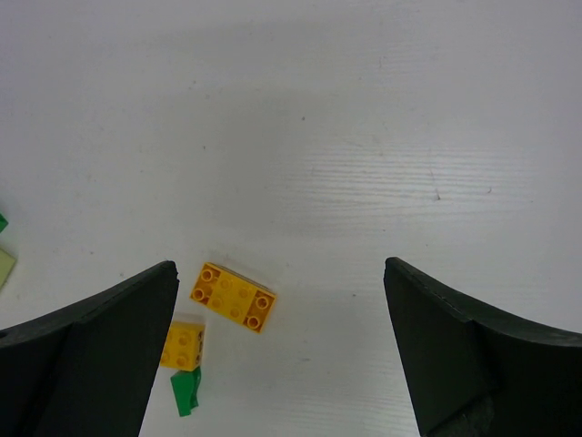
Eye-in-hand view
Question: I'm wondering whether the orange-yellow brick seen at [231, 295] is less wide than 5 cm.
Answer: Yes.

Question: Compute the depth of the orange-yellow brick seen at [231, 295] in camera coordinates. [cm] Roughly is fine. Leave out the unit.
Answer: 27

